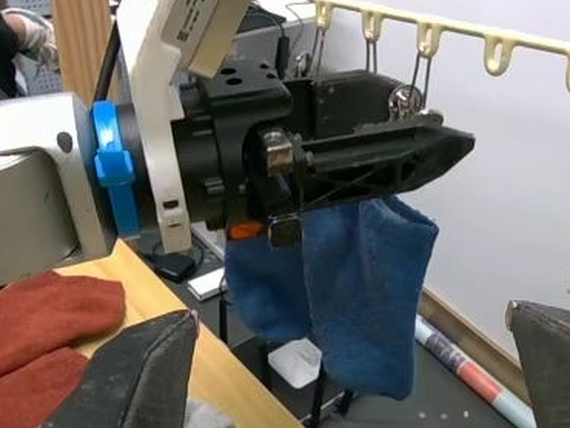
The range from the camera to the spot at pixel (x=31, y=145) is 7.6 inches.
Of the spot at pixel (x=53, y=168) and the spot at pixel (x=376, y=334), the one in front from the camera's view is the spot at pixel (x=53, y=168).
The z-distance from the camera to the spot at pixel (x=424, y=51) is 11.4 inches.
